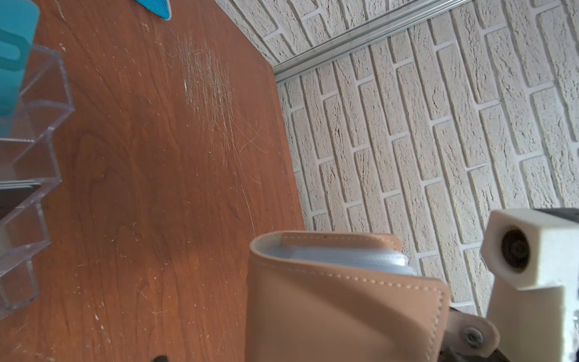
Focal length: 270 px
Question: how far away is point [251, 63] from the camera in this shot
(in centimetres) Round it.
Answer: About 61cm from the camera.

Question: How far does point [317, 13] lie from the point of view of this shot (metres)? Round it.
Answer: Its depth is about 0.62m.

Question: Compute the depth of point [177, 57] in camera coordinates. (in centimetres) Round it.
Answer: I'd say 38cm.

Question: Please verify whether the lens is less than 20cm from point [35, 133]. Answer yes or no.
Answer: yes

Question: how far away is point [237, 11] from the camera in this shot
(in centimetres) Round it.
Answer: The camera is 57cm from point [237, 11].

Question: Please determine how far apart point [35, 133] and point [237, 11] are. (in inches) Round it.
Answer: My estimate is 21in.

